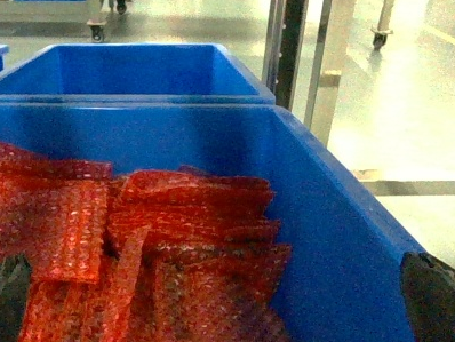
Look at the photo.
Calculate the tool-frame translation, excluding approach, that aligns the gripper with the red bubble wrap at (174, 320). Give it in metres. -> It's 0.009 m to the left and 0.174 m down in the gripper's frame.
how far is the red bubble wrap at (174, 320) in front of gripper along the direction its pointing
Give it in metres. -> That'd be 0.142 m.
